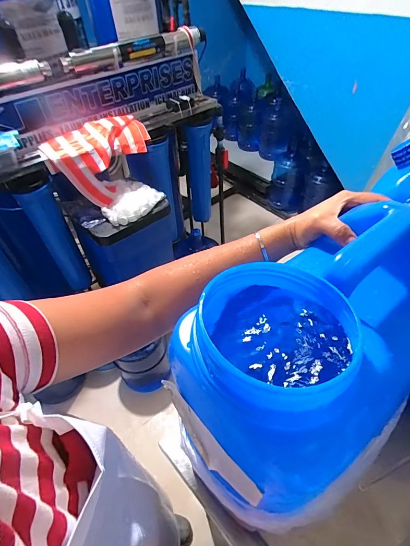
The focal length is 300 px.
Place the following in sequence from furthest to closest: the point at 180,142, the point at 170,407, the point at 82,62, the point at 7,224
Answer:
the point at 180,142
the point at 170,407
the point at 7,224
the point at 82,62

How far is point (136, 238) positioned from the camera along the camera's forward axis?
4.133ft

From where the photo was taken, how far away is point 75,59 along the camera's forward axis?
1039 mm

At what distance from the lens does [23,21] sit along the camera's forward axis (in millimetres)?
1125

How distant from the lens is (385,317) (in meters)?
0.29

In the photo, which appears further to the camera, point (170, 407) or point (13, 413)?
point (170, 407)

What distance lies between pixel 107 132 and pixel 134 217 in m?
0.31

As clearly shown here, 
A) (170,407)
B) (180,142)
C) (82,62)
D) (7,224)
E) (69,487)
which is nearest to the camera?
(69,487)

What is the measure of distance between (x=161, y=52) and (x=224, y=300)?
1344 mm

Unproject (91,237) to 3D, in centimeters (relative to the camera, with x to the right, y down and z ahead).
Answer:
(-45.5, -14.3, 121.2)

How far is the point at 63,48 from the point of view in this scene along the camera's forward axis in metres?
1.12

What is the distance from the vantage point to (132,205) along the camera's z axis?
1.12 meters

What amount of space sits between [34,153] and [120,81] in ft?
1.44

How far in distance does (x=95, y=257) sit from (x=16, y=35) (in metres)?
0.80

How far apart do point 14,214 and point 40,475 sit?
1179mm

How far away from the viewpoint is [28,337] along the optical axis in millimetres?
269

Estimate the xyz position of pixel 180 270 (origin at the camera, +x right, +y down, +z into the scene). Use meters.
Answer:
(-0.032, -0.003, 0.391)

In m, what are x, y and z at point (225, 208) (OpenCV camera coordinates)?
(0.194, -0.618, 2.929)

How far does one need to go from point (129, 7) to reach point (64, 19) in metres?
0.31

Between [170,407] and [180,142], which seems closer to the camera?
[170,407]

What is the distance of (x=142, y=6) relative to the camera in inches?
47.24

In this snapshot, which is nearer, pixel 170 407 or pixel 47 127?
pixel 47 127

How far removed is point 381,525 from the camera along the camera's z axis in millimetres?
430
